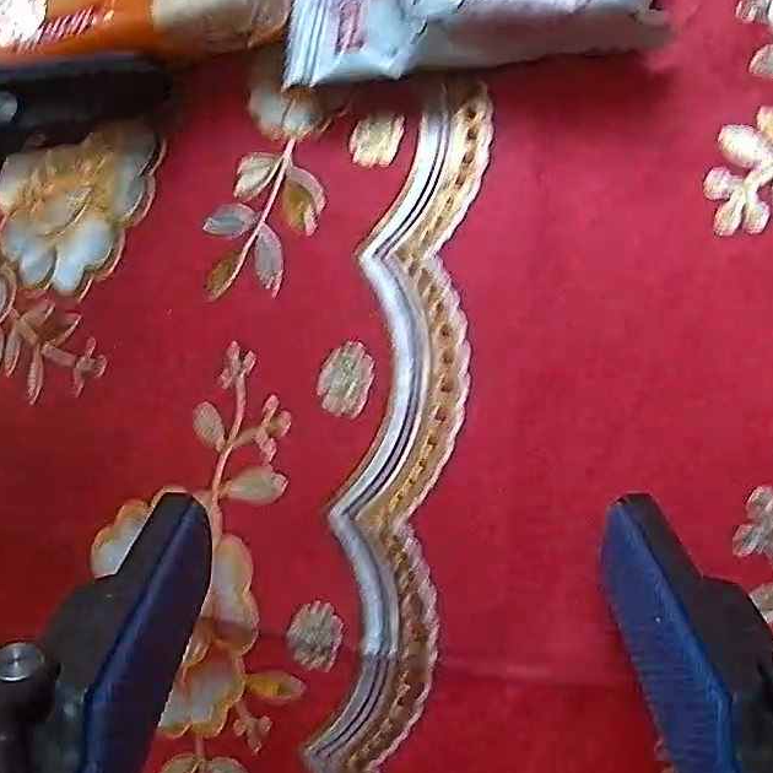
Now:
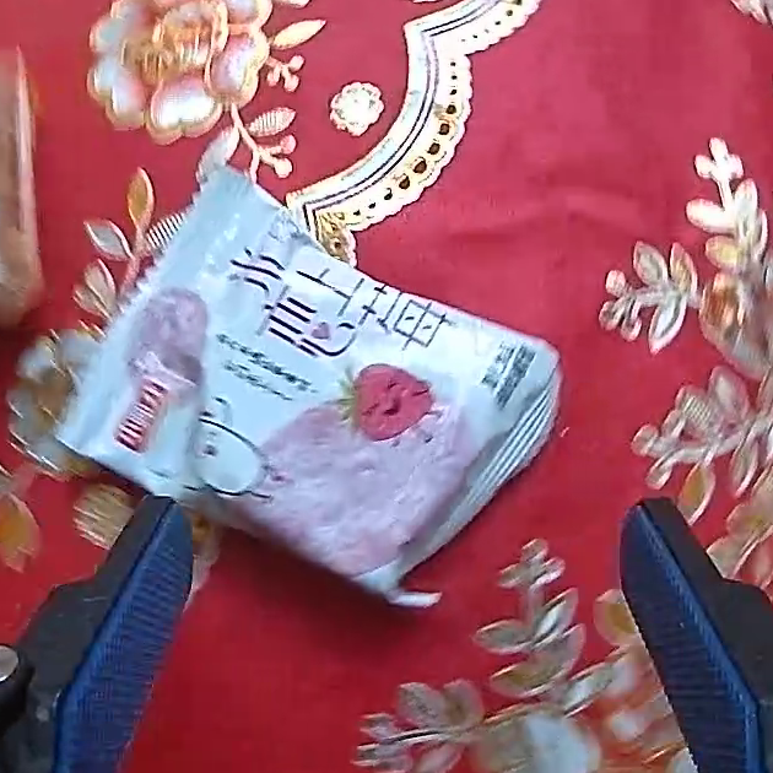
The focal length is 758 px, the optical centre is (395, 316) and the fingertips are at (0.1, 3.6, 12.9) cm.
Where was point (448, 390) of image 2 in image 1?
out of view
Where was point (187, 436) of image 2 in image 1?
[395, 9]
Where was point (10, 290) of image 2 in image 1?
[259, 7]
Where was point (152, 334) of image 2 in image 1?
out of view
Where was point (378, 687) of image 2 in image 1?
[700, 151]
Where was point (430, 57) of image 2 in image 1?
out of view
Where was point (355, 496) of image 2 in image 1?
out of view
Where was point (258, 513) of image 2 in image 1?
[483, 10]
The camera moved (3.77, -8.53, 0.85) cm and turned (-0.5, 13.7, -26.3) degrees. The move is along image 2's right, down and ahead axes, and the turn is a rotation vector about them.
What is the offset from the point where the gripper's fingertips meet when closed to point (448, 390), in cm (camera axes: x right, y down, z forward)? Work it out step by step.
Same point in image 1: out of view, so can't triangulate
Estimated depth ≈ 13.6 cm
Right of the camera = (x - centre x) · depth / focal length = (448 - 395) · 13.6 / 758 = 1.0 cm
Down from the camera = (y - centre y) · depth / focal length = (390 - 316) · 13.6 / 758 = 1.3 cm
From the fingertips = (right, down, depth) - fingertips = (1.0, 1.3, 13.6) - (0.1, 3.6, 12.9) = (0.9, -2.3, 0.7) cm
Between the fingers? no
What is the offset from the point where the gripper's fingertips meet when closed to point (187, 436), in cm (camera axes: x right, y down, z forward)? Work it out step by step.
Same point in image 1: (395, 9)
Lens distortion: large, but it has little effect on this depth
With the camera's turn undone = (395, 9) rotated by (0.5, -13.7, 26.3) degrees = (358, -9)
Disparity in y = -9 - 436 = -445 px
Pixels from centre = -9 - 316 = -325 px
Depth = (focal length · move down - pixels from centre · move ahead) / disparity = (758 · (-8.53) - (-325) · 0.85) / (-445) = (-6465.74 - (-276.25)) / (-445) = -6189.49 / (-445) = 13.9 cm
Right of the camera ≈ -4.0 cm
Down from the camera ≈ 2.3 cm
From the fingertips = (right, down, depth) - fingertips = (-4.0, 2.3, 13.9) - (0.1, 3.6, 12.9) = (-4.1, -1.3, 1.0) cm
Between the fingers? maybe
